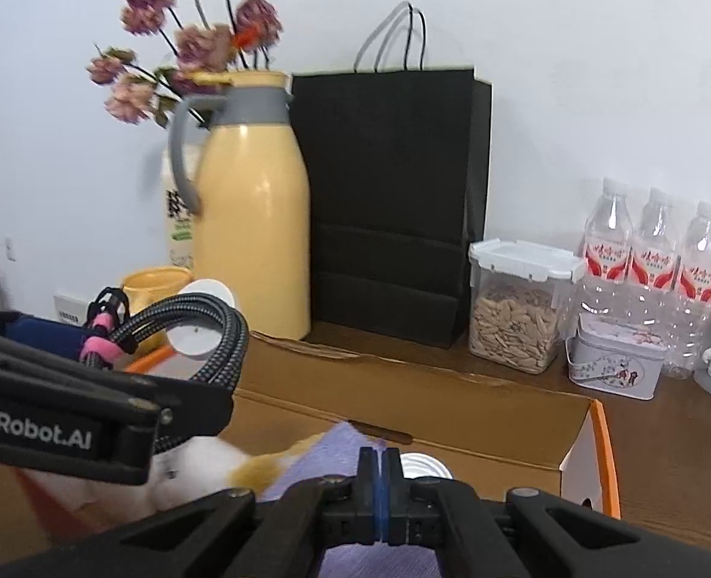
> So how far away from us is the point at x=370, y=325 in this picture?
~566 mm
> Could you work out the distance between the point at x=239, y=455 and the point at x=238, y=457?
~3 mm
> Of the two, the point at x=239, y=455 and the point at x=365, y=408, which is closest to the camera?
the point at x=239, y=455
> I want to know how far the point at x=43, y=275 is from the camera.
~1189 mm
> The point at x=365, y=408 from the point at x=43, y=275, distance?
~1311 mm
